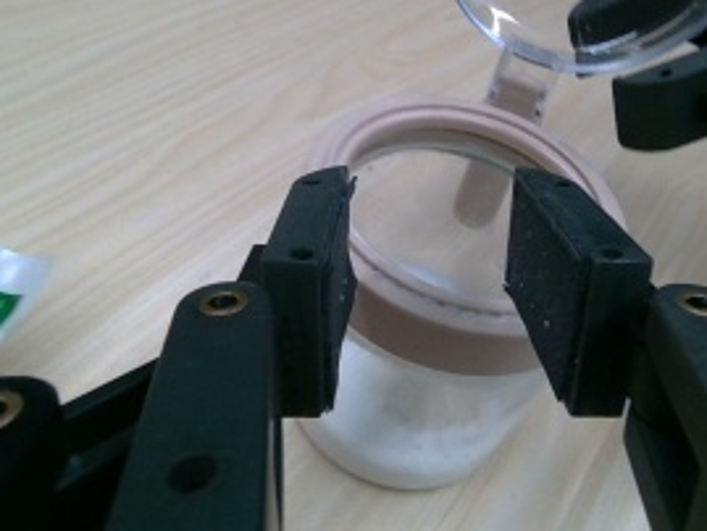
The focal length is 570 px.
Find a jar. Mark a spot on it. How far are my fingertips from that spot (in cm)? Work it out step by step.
Where the fingertips would meet: pixel (440, 253), depth ≈ 11.4 cm
Jar: pixel (440, 374), depth ≈ 12.9 cm
Forward = object depth - fingertip depth = 12.9 - 11.4 = 1.5 cm
Right of the fingertips ≈ 0.1 cm
Down from the fingertips ≈ 2.8 cm
Distance = sqrt(forward^2 + right^2 + down^2) = sqrt(1.5^2 + 0.1^2 + 2.8^2) = 3.2 cm
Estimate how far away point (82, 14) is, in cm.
33.0
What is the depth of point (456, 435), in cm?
15.1
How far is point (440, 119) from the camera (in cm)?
15.9
